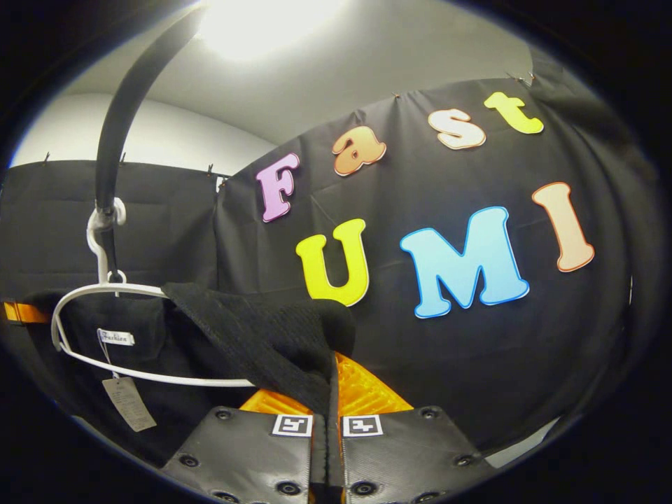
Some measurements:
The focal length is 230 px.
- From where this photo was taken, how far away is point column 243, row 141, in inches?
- approx. 82.5in
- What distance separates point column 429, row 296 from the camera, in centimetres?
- approx. 58.7cm
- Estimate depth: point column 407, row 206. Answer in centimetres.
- approx. 64.3cm
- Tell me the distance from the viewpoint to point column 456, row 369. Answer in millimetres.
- approx. 511mm
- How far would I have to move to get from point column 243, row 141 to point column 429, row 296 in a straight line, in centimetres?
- approx. 251.7cm
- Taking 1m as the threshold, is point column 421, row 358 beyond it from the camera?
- no
